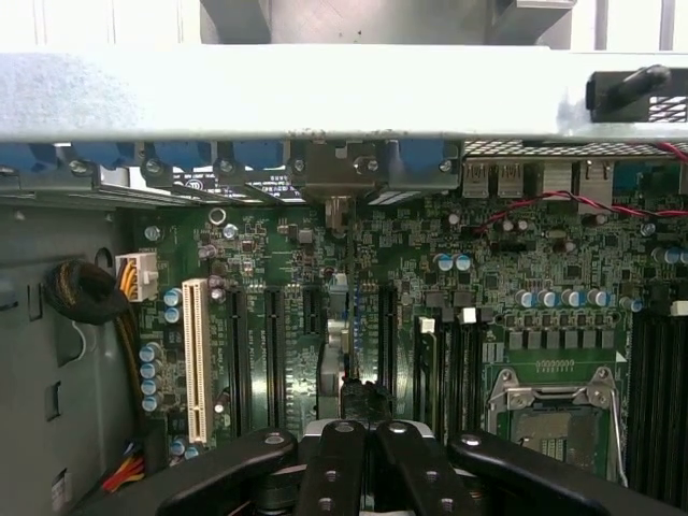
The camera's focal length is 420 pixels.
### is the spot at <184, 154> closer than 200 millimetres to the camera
yes

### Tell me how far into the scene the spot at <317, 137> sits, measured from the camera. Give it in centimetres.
Estimated at 7.8 centimetres.

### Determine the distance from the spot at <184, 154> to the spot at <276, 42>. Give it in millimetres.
Looks like 161 millimetres.

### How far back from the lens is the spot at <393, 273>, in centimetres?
The depth is 23.0 centimetres.

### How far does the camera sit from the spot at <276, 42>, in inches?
Around 9.2 inches.

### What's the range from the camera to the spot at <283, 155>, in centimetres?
It's about 11.1 centimetres away.

